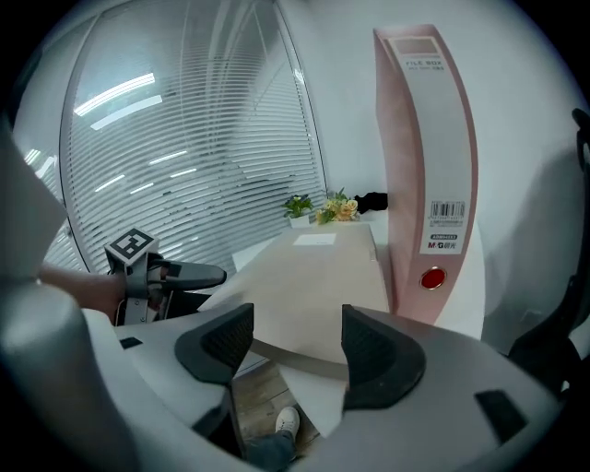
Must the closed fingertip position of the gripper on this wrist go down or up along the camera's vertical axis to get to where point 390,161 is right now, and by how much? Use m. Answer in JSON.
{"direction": "up", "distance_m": 0.173}

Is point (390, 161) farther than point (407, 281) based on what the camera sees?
Yes

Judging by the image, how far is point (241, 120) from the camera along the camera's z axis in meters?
0.426

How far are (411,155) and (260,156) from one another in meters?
0.546

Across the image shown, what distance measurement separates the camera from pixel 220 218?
471 millimetres

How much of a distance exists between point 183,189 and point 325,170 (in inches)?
23.63

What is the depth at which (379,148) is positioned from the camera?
60.3cm

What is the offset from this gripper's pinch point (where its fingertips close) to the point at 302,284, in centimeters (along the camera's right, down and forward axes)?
(1.4, 0.2, 4.8)

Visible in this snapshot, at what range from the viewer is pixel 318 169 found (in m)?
0.639

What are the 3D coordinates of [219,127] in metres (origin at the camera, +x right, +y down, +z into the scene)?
(-0.281, -0.398, 0.396)

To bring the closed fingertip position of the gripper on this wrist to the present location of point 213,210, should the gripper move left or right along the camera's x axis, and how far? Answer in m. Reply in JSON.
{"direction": "left", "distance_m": 0.291}

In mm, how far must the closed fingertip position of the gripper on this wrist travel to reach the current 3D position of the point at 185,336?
77

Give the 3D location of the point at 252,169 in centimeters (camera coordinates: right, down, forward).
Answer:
(-17.3, -26.1, 49.7)

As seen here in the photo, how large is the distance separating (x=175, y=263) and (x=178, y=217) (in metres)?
0.352

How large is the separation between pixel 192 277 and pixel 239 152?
19.06 inches

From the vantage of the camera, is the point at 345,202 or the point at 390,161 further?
the point at 345,202

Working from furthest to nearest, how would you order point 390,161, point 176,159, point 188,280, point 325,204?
point 325,204 > point 176,159 > point 390,161 > point 188,280

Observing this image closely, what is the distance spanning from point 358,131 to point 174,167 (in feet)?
2.888

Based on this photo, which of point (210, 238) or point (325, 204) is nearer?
point (210, 238)

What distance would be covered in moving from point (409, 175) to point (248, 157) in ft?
1.768

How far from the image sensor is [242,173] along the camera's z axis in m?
0.483

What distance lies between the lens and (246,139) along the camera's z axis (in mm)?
460

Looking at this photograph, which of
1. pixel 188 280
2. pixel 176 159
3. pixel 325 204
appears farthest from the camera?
pixel 325 204

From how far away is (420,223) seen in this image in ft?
0.304

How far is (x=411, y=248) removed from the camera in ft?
0.358

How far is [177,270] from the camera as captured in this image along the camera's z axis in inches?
5.82

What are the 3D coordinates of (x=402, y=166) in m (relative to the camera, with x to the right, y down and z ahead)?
(0.112, -0.074, 0.118)
